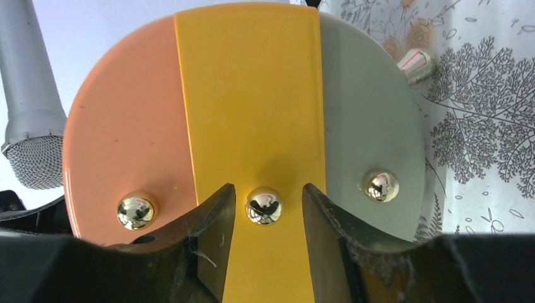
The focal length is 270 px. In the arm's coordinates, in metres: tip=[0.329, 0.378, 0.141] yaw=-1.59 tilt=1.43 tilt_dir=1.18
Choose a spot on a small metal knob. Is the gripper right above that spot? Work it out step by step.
Small metal knob: at (264, 203)
Going straight down, the gripper lands at: (483, 166)
Offset right in the picture ≈ 0.003 m
Offset up in the picture ≈ -0.008 m
Picture right, in the arm's axes = (cos(yaw), sin(yaw)) = (cos(-1.59), sin(-1.59)) = (-0.019, -1.000)
Picture up, in the arm's axes = (-sin(yaw), cos(yaw)) = (1.000, -0.019)
Move = offset right × picture right + offset up × picture up = 0.003 × (-0.019, -1.000) + (-0.008) × (1.000, -0.019) = (-0.008, -0.003) m
New position = tip + move = (0.329, 0.378) + (-0.008, -0.003) = (0.321, 0.375) m
Distance to move = √((-0.008)² + (-0.003)²) = 0.009 m
Lined up (within 0.02 m)? 0.009 < 0.02, so yes
